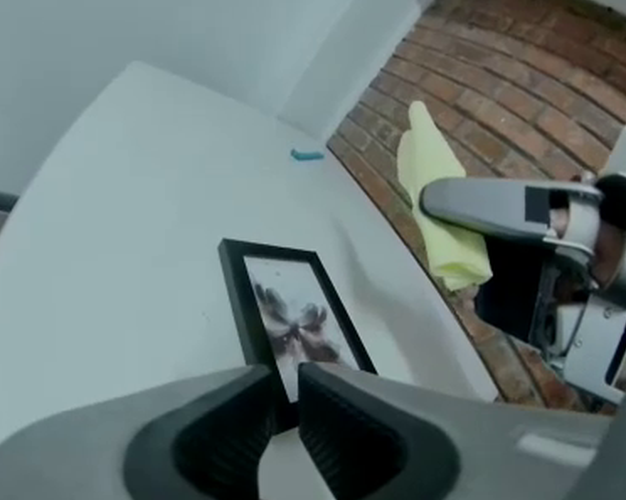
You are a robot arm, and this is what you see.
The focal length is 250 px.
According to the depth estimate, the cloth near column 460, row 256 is 5.7 inches from the camera.
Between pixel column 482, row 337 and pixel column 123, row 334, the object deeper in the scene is pixel column 482, row 337.
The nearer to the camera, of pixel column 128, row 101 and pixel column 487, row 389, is pixel column 128, row 101.
